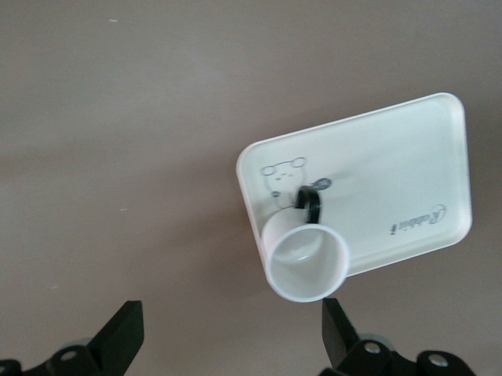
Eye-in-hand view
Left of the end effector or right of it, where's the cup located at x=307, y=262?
Right.
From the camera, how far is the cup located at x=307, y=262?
425 mm.
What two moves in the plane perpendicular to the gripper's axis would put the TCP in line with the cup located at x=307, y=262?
Right by 85 mm; down by 60 mm.
